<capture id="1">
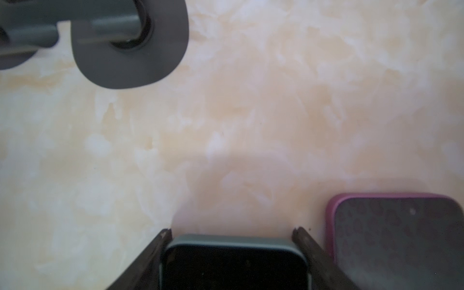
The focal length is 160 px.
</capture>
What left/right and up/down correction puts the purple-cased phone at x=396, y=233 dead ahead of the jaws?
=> Right by 9.0 cm, up by 0.9 cm.
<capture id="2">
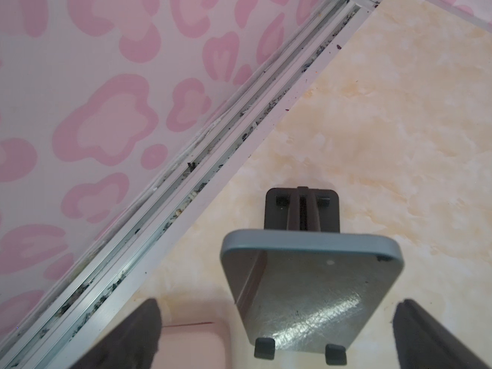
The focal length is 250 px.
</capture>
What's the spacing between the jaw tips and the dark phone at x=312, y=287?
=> Roughly 2.5 cm.
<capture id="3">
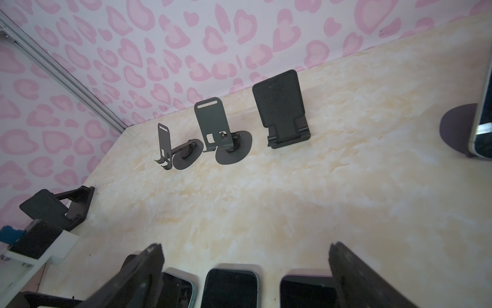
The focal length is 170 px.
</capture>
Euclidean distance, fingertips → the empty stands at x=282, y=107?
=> Roughly 22.1 cm.
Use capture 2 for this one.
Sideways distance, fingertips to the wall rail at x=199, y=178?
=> Left by 8.3 cm.
